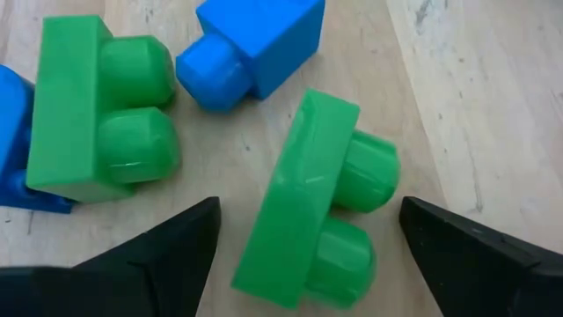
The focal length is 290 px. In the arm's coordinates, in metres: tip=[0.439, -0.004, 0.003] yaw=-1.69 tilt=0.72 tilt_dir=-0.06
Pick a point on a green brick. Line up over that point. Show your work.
Green brick: at (303, 207)
Spot straight below the gripper: (310, 209)
Gap right in the picture ~ -0.002 m
Gap up in the picture ~ -0.006 m
Picture right, in the arm's axes = (cos(yaw), sin(yaw)) = (cos(-1.69), sin(-1.69)) = (-0.119, -0.993)
Picture up, in the arm's axes = (-sin(yaw), cos(yaw)) = (0.993, -0.119)
Move = gap right * picture right + gap up * picture up = -0.002 * (-0.119, -0.993) + (-0.006) * (0.993, -0.119) = (-0.006, 0.003) m
New position = tip + move = (0.439, -0.004) + (-0.006, 0.003) = (0.433, -0.001) m
Distance to move = sqrt((-0.006)**2 + 0.003**2) = 0.007 m
Lined up already (within 0.02 m)? 0.007 < 0.02, so yes
